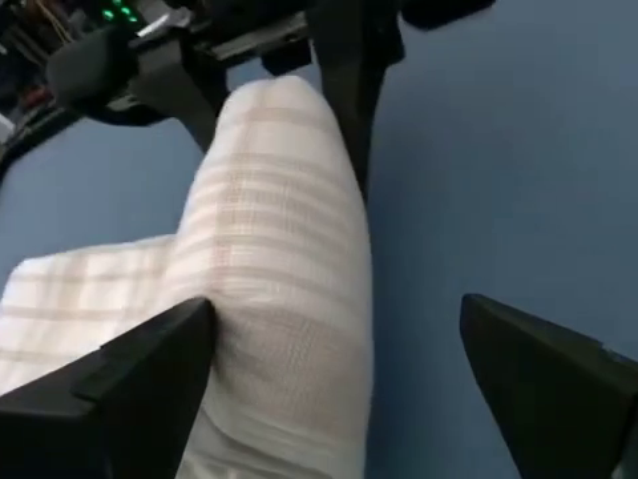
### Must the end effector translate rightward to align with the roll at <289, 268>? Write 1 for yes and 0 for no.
0

